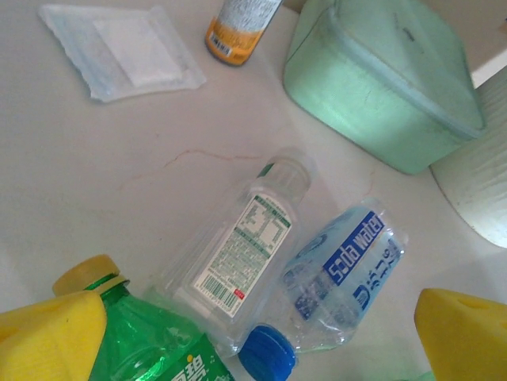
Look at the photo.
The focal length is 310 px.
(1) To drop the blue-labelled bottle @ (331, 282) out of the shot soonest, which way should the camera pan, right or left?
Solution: left
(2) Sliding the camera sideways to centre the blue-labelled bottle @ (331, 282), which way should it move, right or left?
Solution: right
